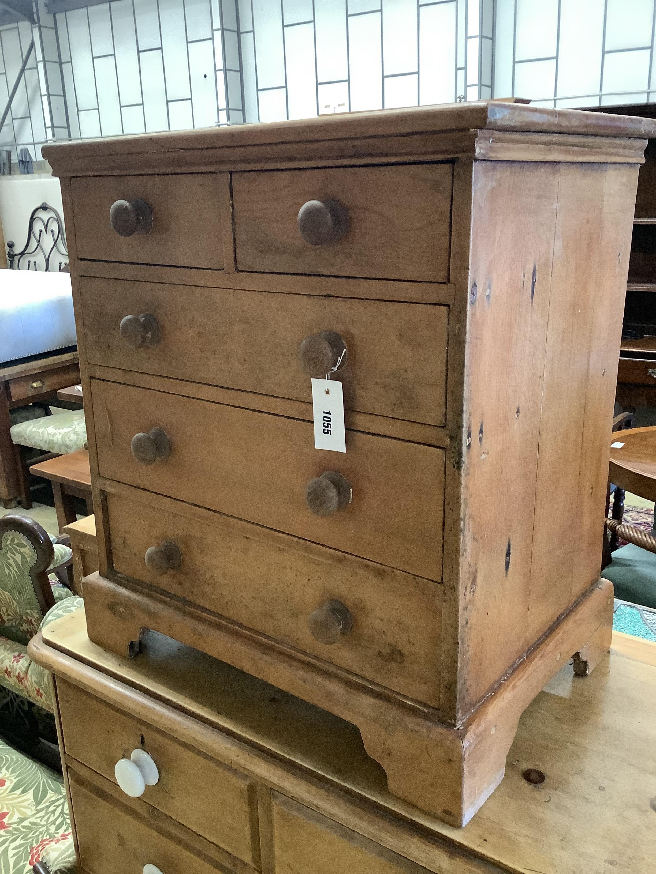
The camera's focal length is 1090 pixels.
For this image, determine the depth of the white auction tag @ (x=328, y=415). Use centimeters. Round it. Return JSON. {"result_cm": 159}
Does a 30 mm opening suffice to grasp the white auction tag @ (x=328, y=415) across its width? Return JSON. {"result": false}
